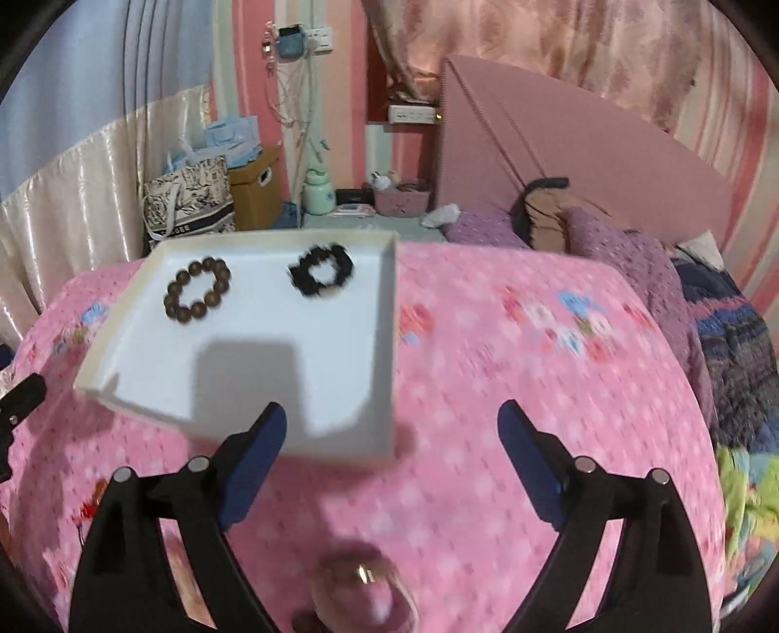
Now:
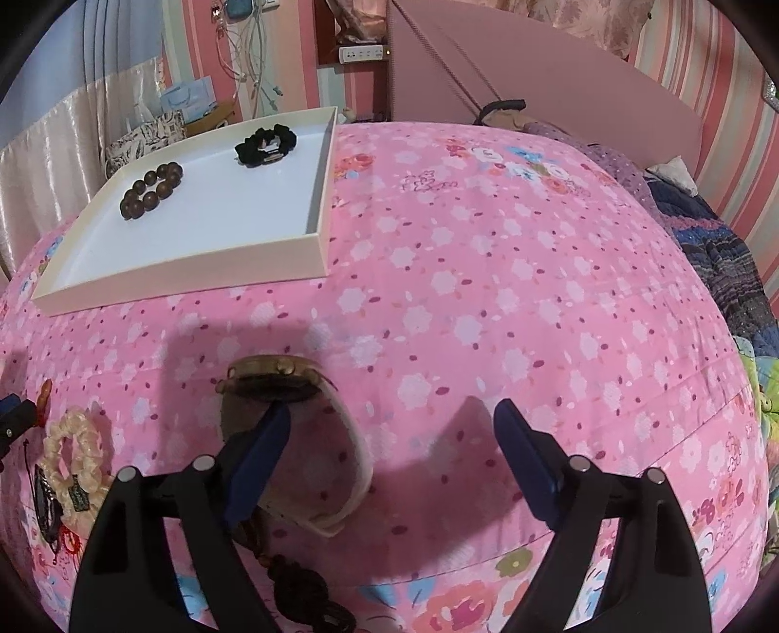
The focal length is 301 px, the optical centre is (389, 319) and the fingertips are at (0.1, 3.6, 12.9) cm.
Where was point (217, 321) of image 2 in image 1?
[291, 493]
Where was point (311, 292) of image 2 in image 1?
[376, 486]
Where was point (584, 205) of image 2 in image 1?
[617, 373]
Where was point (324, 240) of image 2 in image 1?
[388, 440]
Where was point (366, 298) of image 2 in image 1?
[422, 497]
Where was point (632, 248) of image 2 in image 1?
[649, 419]
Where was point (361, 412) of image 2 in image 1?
[411, 578]
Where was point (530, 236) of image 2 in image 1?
[562, 431]
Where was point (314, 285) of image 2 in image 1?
[378, 477]
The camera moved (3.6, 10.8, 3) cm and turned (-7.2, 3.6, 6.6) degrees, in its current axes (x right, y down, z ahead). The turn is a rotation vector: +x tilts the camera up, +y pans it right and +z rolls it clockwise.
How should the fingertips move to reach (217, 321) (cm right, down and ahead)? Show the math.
Match in image 1: (291, 493)
Lens distortion: too large to triangulate
Depth by eye ≈ 15.8 cm
Right of the camera ≈ -10.2 cm
Down from the camera ≈ 0.1 cm
Offset = (right, down, depth) − fingertips = (-10.2, 0.1, 15.8) − (0.1, 3.6, 12.9) = (-10.3, -3.5, 2.9) cm
If I closed now, would that point be between the fingertips? no
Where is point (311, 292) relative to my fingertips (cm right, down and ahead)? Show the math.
Match in image 1: (376, 486)
Lens distortion: too large to triangulate
Depth by eye ≈ 17.0 cm
Right of the camera = (x − centre x) × depth / focal length = (311 − 389) × 17.0 / 301 = -4.4 cm
Down from the camera = (y − centre y) × depth / focal length = (292 − 319) × 17.0 / 301 = -1.5 cm
Offset = (right, down, depth) − fingertips = (-4.4, -1.5, 17.0) − (0.1, 3.6, 12.9) = (-4.5, -5.1, 4.1) cm
If I closed now, would that point be between the fingertips? no
